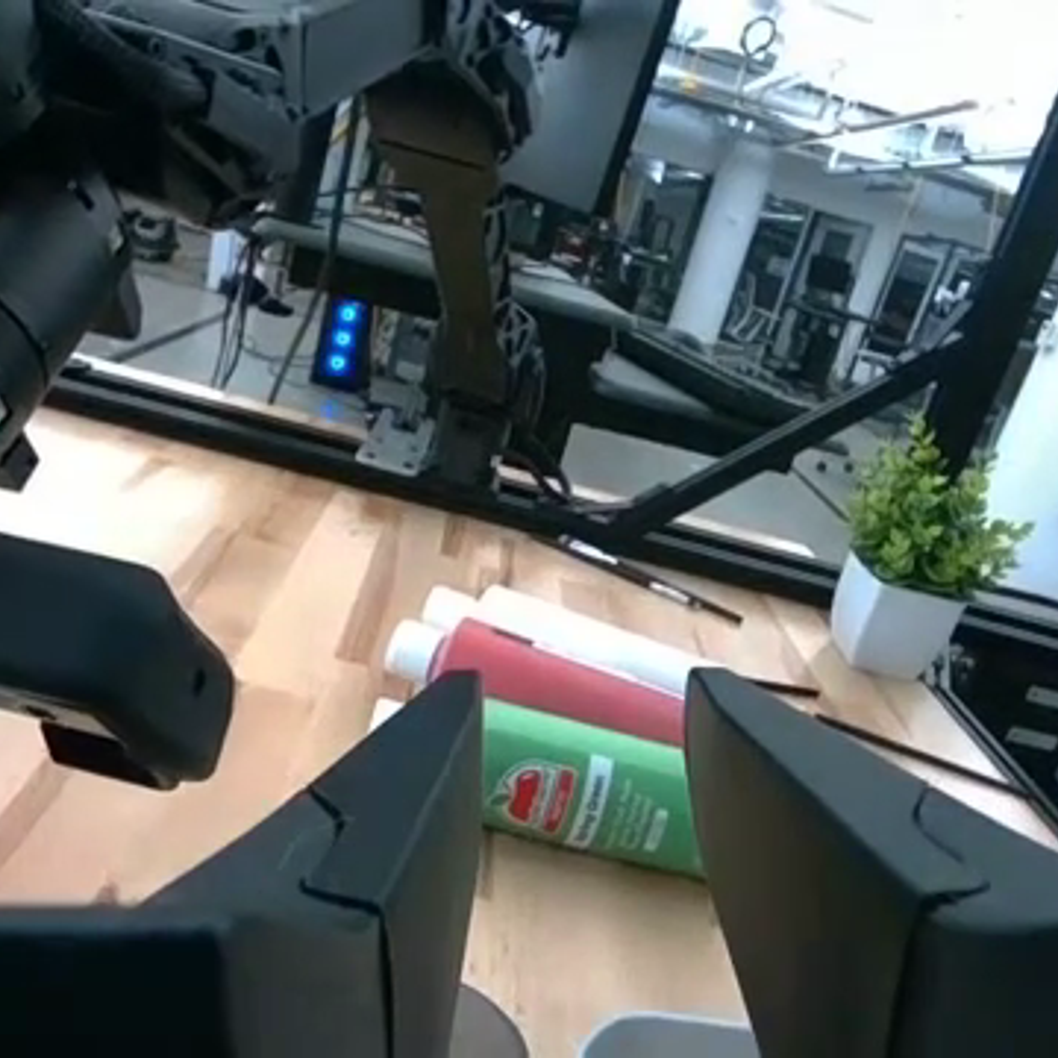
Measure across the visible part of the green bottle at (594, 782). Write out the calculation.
Actual size ≈ 4.7 cm
Edge pixels: (578, 847), (607, 733)
Size in pixels = sqrt((607 - 578)^2 + (847 - 733)^2) = 118 px
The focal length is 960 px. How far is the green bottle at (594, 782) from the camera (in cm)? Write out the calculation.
Distance = focal length * actual size / size in pixels = 960 * 4.7 / 118 = 38.2 cm
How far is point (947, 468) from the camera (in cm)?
69.1
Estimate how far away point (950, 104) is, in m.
4.168
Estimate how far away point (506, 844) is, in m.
0.386
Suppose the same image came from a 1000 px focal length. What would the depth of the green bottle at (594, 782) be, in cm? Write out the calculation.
Distance = focal length * actual size / size in pixels = 1000 * 4.7 / 118 = 39.8 cm
